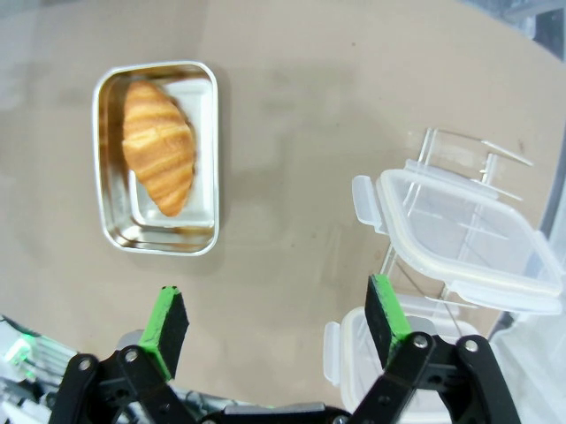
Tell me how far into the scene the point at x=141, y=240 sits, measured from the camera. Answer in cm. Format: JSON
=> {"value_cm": 35.5}
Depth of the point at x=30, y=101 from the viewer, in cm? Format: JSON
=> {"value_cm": 31.7}
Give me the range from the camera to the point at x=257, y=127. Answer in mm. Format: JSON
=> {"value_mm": 324}
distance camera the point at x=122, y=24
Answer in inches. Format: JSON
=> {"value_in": 11.6}
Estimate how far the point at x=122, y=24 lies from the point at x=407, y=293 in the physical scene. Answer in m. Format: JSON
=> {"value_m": 0.474}
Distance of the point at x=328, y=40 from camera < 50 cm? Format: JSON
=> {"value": true}
